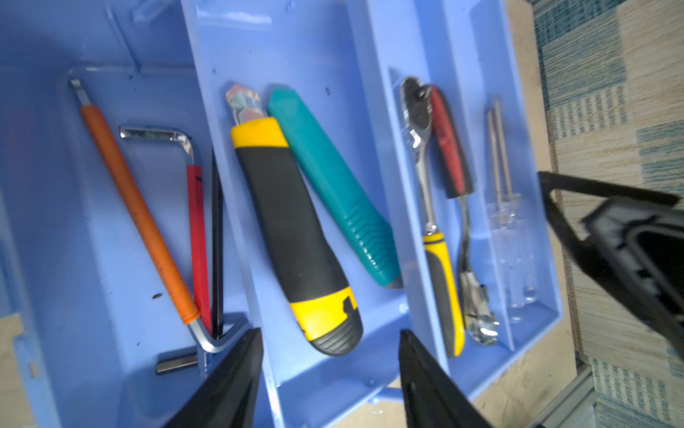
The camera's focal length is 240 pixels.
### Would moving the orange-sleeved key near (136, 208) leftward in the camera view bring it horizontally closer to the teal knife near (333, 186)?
No.

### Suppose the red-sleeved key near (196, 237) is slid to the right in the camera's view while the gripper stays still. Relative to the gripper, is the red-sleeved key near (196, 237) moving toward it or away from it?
Toward it.

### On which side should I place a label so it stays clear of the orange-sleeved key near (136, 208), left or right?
Right.

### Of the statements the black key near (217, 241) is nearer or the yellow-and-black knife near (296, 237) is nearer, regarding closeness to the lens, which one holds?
The yellow-and-black knife is nearer.

